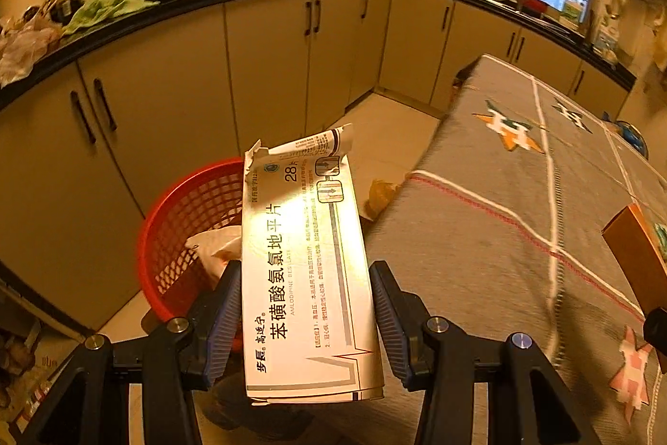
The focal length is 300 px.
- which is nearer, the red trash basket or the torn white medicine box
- The torn white medicine box
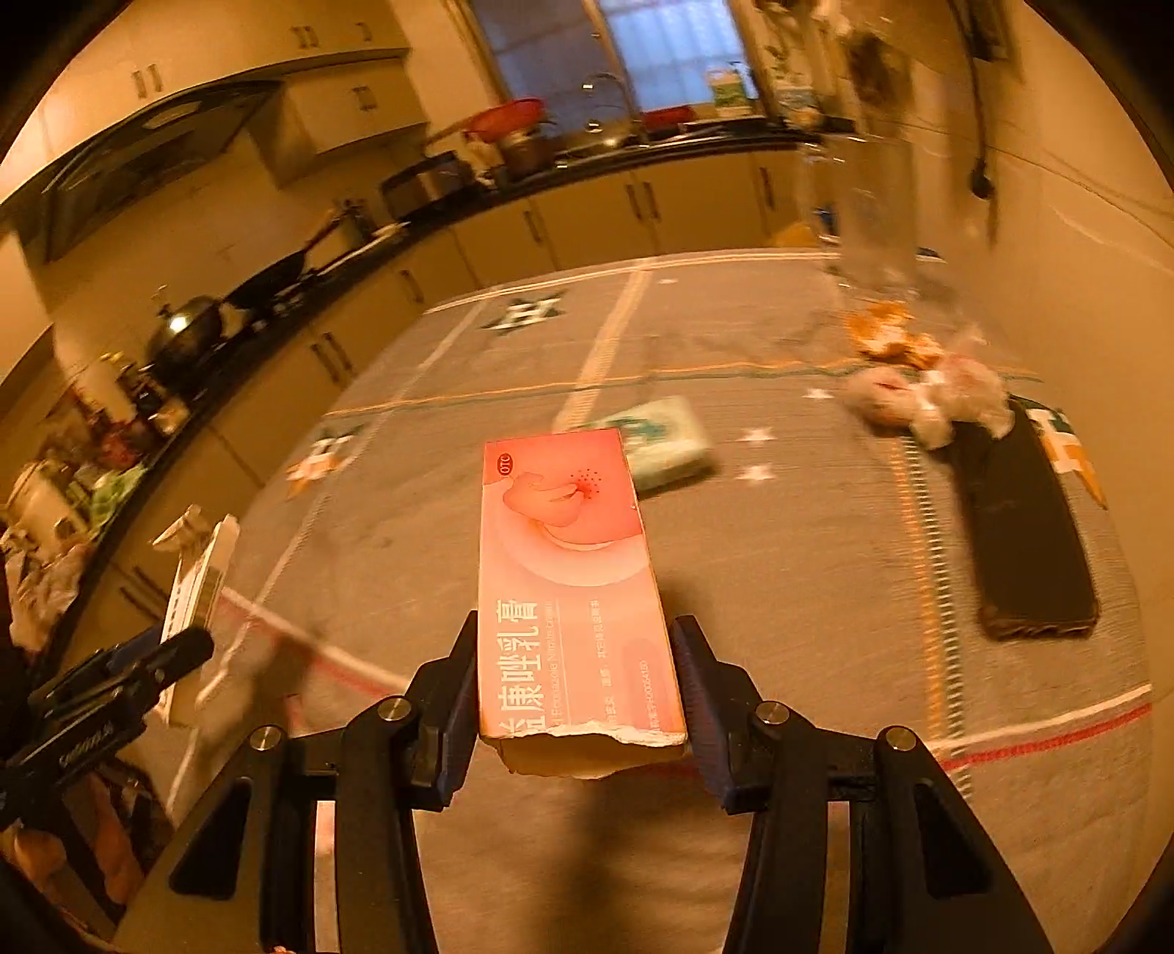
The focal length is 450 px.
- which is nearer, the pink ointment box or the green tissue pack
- The pink ointment box
